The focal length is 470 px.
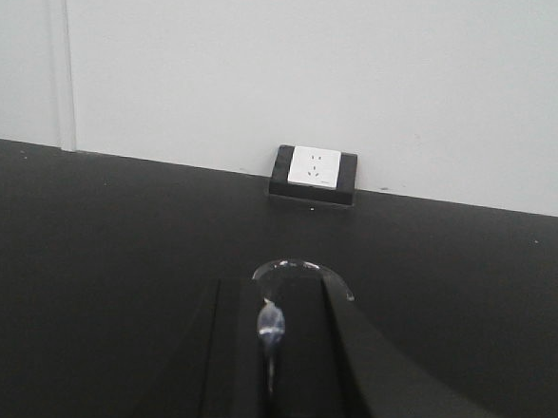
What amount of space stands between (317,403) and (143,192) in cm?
75.5

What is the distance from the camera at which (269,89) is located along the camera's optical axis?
84.2 centimetres

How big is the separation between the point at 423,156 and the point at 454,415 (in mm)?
825

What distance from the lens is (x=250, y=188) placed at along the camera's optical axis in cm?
84.9

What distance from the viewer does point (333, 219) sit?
75.1 centimetres

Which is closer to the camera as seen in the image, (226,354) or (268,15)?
(226,354)

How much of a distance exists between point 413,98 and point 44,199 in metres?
0.634

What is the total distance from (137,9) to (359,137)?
0.463 m

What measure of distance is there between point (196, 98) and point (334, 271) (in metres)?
0.454

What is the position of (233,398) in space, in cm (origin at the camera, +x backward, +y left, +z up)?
(-7.7, 0.7, -3.1)

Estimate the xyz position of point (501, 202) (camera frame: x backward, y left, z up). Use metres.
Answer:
(-0.857, -0.401, 0.012)

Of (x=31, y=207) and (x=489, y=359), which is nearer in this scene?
(x=489, y=359)

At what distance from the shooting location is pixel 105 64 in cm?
87.2

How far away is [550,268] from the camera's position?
657mm

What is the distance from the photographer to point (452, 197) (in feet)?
2.848

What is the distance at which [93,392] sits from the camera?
39.0 cm

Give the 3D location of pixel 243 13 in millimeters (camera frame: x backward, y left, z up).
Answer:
(-797, 61, 340)

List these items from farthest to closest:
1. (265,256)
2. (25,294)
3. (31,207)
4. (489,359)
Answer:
(31,207), (265,256), (25,294), (489,359)

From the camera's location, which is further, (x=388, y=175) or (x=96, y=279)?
(x=388, y=175)

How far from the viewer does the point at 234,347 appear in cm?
9.0

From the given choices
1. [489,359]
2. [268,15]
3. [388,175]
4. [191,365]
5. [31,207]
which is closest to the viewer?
[191,365]

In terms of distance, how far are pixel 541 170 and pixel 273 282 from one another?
0.591 m

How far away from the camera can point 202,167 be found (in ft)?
3.038
